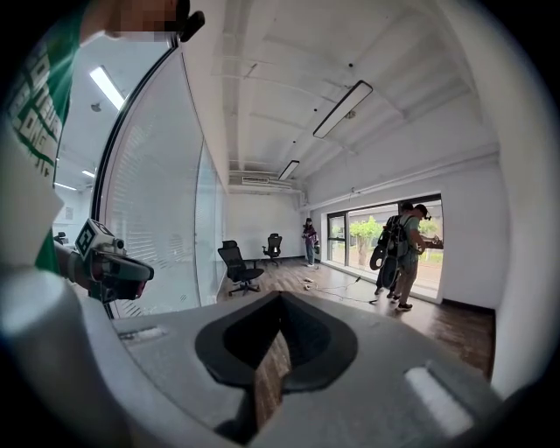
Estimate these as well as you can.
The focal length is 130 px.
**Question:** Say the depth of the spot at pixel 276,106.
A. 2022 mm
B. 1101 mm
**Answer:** A.

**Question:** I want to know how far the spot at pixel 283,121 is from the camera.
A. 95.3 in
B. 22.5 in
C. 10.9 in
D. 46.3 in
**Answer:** A.

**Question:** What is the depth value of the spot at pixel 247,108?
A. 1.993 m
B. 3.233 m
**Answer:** A.

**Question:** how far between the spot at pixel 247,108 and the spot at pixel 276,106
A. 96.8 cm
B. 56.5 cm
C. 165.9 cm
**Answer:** B.

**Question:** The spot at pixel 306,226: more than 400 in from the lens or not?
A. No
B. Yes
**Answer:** A.

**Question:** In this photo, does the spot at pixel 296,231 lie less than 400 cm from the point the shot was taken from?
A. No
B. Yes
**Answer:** A.

